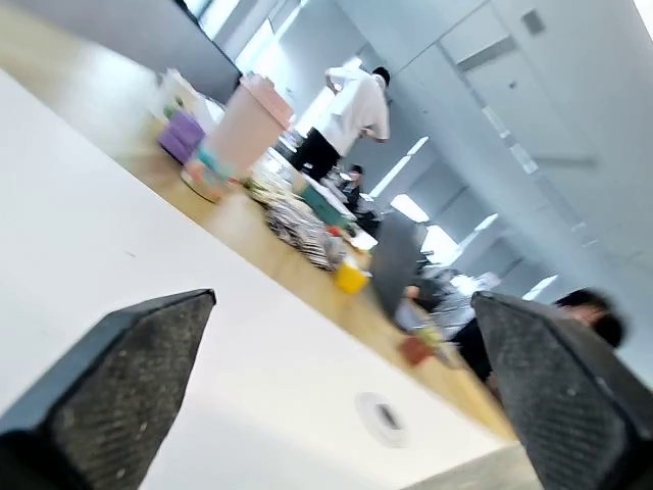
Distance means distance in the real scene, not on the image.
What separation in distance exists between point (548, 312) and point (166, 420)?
9.1 centimetres

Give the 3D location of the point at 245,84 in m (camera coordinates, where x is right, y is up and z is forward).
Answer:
(-0.122, 0.250, 0.420)

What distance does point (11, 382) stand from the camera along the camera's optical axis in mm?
136

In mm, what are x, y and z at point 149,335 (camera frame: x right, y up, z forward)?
(-39, -14, 66)

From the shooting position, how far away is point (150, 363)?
0.07 m

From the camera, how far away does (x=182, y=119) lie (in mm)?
475

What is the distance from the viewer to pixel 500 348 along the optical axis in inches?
3.23

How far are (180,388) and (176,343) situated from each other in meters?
0.01

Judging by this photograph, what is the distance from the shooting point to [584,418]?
0.171 feet

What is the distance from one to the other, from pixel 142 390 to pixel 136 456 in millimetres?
13

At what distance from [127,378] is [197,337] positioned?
0.03 meters

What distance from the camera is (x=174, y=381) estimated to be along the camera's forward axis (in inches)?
3.02

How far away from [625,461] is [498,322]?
40 millimetres

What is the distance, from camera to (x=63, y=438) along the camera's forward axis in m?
0.04

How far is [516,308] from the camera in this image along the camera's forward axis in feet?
0.24

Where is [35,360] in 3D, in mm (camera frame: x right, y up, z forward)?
(-147, -45, 149)

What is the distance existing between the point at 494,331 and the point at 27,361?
0.20m

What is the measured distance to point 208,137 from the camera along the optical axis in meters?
0.45
